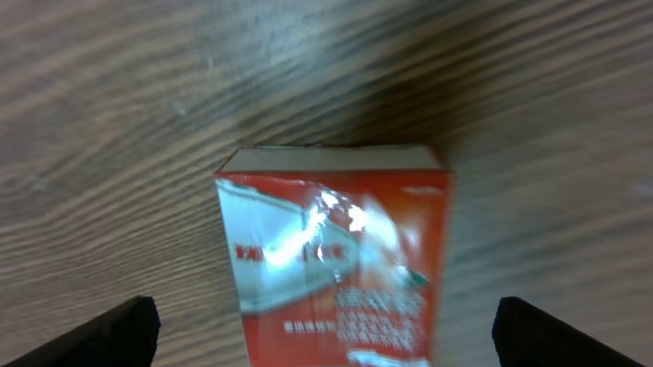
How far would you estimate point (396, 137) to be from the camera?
0.126 m

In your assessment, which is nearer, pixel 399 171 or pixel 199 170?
pixel 399 171

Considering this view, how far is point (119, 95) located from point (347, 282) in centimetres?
10.6

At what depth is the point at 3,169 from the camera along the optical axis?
0.480 feet

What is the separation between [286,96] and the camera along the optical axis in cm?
12.3

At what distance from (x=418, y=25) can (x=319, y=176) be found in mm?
57

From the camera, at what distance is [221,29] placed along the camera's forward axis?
116 mm

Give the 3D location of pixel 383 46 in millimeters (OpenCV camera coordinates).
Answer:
(18, -44, 114)

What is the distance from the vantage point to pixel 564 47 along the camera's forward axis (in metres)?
0.109

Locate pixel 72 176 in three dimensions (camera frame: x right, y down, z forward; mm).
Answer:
(-107, -3, 145)

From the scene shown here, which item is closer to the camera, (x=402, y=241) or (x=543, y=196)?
(x=402, y=241)

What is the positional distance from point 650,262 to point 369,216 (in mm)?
119

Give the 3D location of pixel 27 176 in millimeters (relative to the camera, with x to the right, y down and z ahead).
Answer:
(-127, -3, 147)

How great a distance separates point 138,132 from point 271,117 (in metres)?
0.053

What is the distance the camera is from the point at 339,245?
0.111 meters

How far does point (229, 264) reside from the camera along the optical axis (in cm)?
15.7

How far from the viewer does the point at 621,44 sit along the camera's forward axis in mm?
107

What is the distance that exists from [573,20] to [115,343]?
0.150 metres

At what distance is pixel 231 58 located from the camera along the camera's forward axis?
0.391 feet

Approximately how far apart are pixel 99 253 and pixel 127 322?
10.0cm

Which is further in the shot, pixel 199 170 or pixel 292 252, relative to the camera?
pixel 199 170
